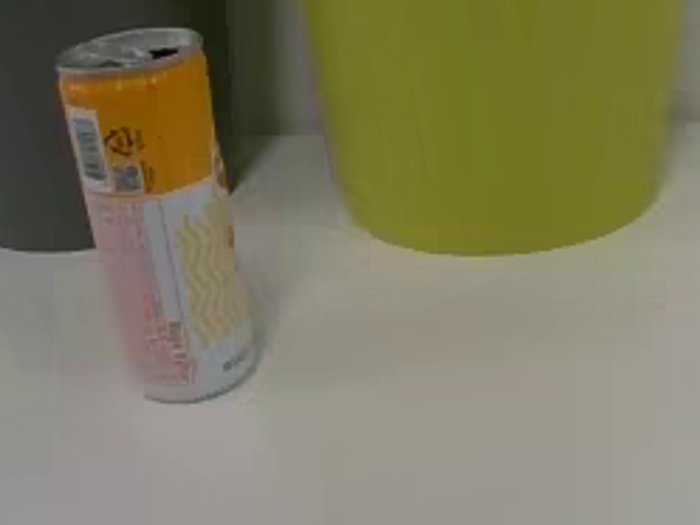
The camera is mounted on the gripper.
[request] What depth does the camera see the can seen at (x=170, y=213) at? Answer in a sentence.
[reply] The can seen at (x=170, y=213) appears at a camera distance of 39.2 centimetres.
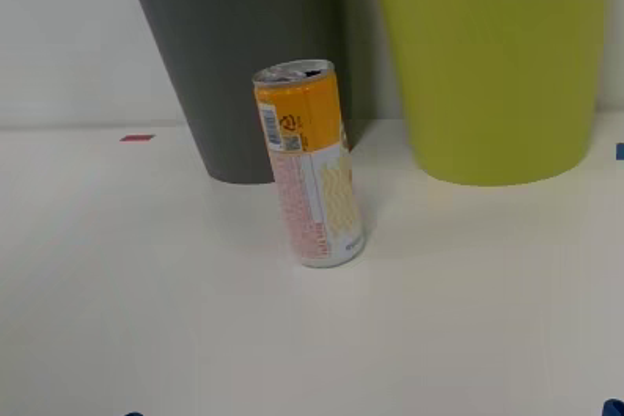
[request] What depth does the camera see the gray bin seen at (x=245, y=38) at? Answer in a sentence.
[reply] The gray bin seen at (x=245, y=38) appears at a camera distance of 50.0 centimetres.
